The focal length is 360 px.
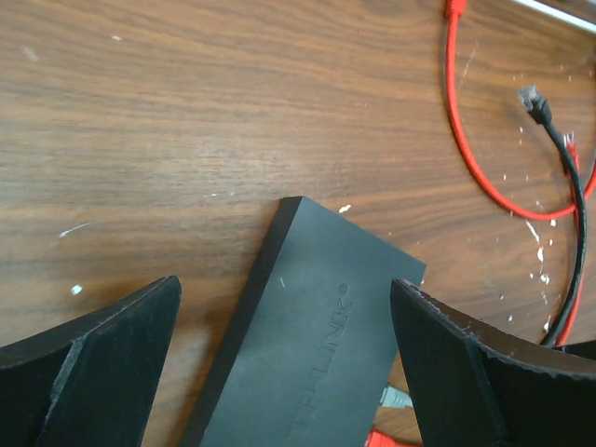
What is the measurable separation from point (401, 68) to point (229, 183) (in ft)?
0.49

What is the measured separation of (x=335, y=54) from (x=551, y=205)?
0.26 metres

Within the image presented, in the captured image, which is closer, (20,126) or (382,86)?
(20,126)

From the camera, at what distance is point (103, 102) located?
16.5 cm

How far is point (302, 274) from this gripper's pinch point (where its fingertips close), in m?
0.04

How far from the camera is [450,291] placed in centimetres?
27.6

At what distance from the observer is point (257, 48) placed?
0.20 m

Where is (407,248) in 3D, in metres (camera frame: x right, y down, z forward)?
(0.073, 0.015, 0.255)

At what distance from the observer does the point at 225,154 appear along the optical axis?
19.3 centimetres

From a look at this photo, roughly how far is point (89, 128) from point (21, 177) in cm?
3.5

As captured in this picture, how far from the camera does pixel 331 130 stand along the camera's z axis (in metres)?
0.22

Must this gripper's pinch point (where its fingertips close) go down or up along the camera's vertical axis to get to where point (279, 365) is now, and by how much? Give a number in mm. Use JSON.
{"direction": "down", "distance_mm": 46}

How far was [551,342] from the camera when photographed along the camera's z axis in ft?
1.10

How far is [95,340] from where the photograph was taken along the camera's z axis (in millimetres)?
87

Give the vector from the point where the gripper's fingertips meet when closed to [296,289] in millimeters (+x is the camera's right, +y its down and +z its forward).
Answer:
(4, 8, 38)

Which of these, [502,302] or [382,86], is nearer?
[382,86]

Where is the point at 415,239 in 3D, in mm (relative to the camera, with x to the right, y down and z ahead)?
(80, 10, 258)

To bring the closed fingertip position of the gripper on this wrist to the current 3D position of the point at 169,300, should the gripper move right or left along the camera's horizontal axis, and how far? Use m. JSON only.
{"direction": "left", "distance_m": 0.043}

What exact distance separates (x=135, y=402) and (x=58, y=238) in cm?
9.0

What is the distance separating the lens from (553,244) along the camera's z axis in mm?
341

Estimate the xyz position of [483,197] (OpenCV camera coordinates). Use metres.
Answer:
(0.145, -0.023, 0.292)

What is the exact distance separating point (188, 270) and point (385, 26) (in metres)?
0.20

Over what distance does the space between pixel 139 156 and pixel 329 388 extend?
0.508ft

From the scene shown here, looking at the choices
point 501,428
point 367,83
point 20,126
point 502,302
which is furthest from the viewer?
point 502,302

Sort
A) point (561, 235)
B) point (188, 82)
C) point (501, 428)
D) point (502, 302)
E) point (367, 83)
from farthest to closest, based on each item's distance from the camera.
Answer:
point (561, 235)
point (502, 302)
point (367, 83)
point (188, 82)
point (501, 428)

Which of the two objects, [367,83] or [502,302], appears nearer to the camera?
[367,83]

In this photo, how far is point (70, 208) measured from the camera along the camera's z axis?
0.16 metres
